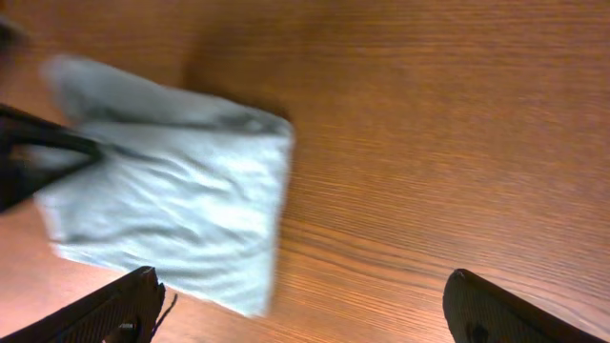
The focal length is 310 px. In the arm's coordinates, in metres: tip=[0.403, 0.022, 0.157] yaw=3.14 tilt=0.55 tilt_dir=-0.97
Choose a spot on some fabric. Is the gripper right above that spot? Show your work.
Fabric: at (172, 209)
Where the gripper would land: (370, 217)
Error right in the image ≈ -0.186 m
Error up in the image ≈ 0.000 m
Image right, in the arm's axes = (cos(yaw), sin(yaw)) = (cos(3.14), sin(3.14)) = (-1.000, 0.002)
Image up, in the arm's axes = (-sin(yaw), cos(yaw)) = (-0.002, -1.000)
Move = error right × image right + error up × image up = -0.186 × (-1.000, 0.002) + 0.000 × (-0.002, -1.000) = (0.186, 0.000) m
Target = tip + move = (0.403, 0.022) + (0.186, 0.000) = (0.589, 0.022) m
Distance to move = √(0.186² + 0.000²) = 0.186 m
Lined up (within 0.02 m)? 0.186 ≥ 0.02, so no
